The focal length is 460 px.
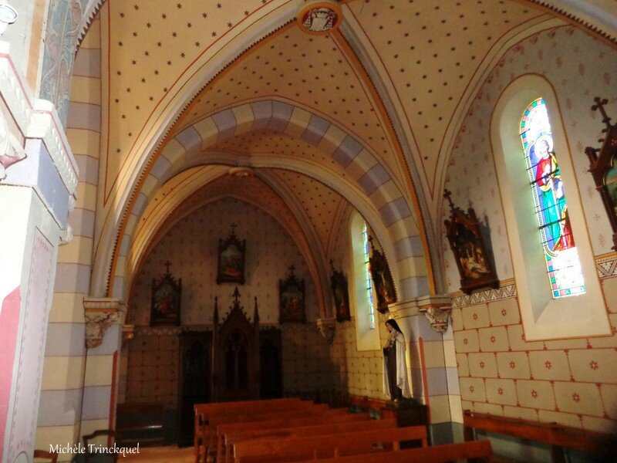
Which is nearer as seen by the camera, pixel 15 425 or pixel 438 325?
pixel 15 425

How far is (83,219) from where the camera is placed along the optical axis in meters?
6.67

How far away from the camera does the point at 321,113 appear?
8852 mm

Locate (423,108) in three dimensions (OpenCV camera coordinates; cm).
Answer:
(200, -213, 798)

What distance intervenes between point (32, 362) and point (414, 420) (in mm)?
6669

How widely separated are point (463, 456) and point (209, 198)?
10.7 metres

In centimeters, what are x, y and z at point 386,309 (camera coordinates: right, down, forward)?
(171, 171, 1006)

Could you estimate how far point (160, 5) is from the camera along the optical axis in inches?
237

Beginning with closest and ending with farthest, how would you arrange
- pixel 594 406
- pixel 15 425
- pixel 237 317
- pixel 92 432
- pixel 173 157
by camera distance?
pixel 15 425, pixel 594 406, pixel 92 432, pixel 173 157, pixel 237 317

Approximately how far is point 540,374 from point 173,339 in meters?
9.42

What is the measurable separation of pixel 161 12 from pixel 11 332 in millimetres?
5136

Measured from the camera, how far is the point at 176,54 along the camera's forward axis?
6.46 metres

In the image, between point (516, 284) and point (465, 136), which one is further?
point (465, 136)

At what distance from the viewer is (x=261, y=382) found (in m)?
12.8

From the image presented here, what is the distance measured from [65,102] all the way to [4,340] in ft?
5.86

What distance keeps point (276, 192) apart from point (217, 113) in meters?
4.32

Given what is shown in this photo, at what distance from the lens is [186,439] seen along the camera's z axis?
10.9m

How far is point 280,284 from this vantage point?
45.5 ft

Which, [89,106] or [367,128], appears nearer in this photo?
[89,106]

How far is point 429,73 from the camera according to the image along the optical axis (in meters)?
7.57

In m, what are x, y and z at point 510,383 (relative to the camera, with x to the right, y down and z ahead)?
(2.89, 2.17, 6.60)

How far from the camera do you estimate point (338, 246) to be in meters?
12.9

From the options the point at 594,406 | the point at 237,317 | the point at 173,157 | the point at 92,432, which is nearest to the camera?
the point at 594,406
